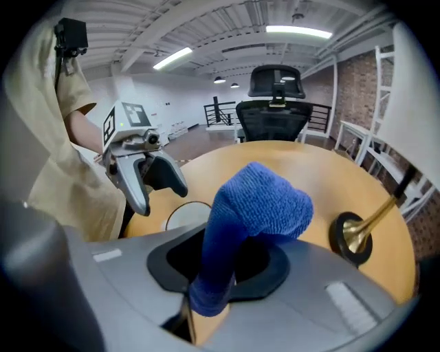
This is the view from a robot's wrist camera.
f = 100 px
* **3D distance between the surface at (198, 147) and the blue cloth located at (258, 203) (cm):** 282
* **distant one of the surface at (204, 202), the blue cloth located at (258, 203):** surface at (204, 202)
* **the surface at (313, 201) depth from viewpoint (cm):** 22
